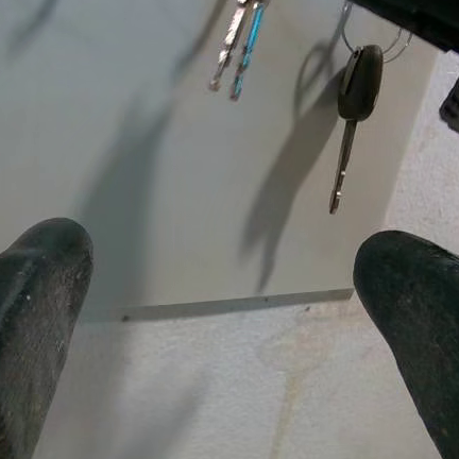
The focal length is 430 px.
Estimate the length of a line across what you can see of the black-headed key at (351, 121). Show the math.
Real size ≈ 8.9 cm
Edge pixels: (330, 213), (369, 46)
Apparent size = √((369 − 330)² + (213 − 46)²) = 171 px
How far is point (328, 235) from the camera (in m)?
0.248
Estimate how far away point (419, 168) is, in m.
0.260
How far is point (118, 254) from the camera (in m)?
0.200
